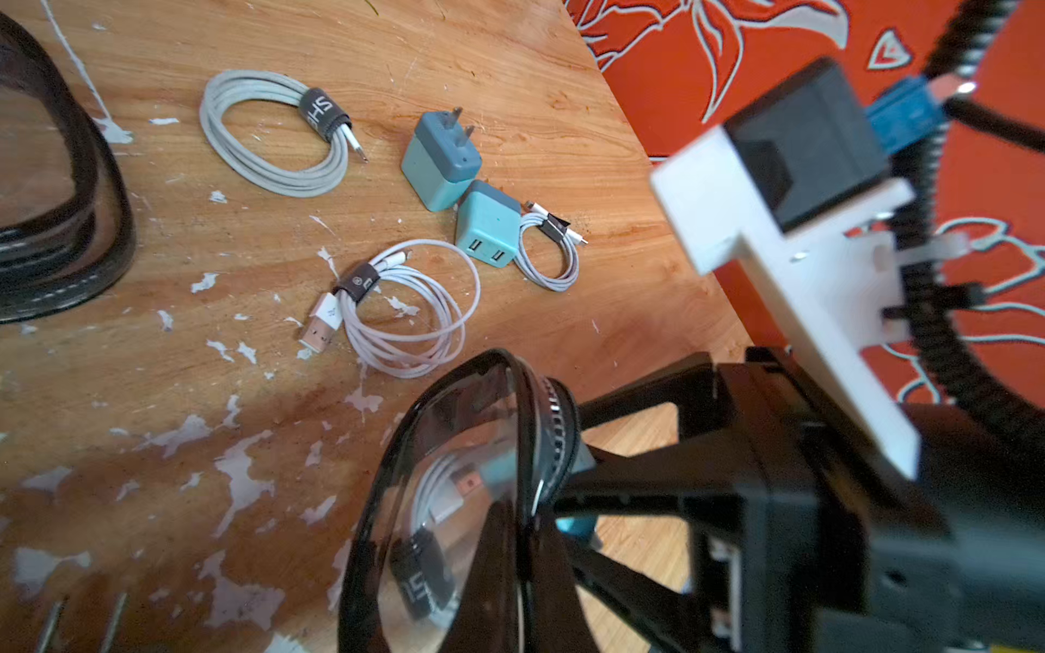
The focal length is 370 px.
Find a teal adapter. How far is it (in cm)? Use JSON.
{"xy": [441, 166], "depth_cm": 22.9}
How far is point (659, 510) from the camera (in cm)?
9.8
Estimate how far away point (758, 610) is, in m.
0.088
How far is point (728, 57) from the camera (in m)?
0.519
